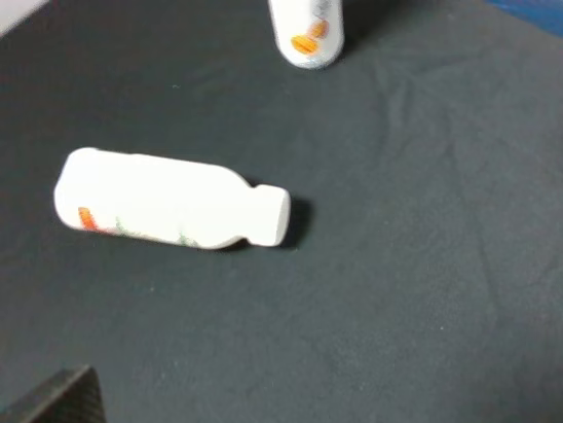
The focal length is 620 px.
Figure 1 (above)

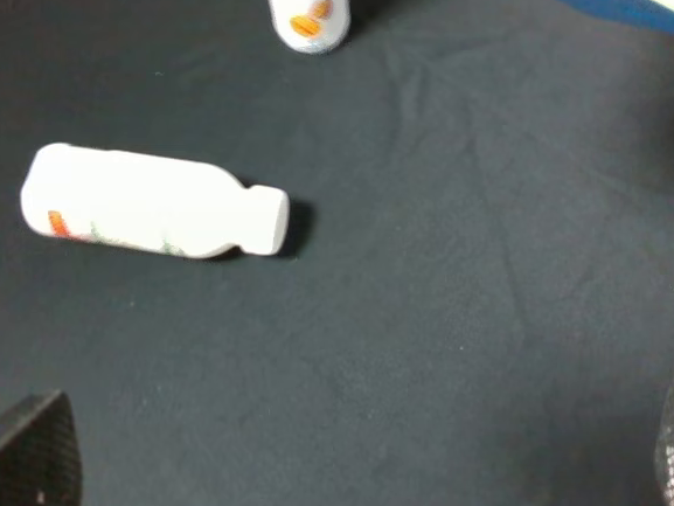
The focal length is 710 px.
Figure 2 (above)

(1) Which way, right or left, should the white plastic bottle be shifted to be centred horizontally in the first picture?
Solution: Right.
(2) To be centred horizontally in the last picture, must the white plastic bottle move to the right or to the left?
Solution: Right.
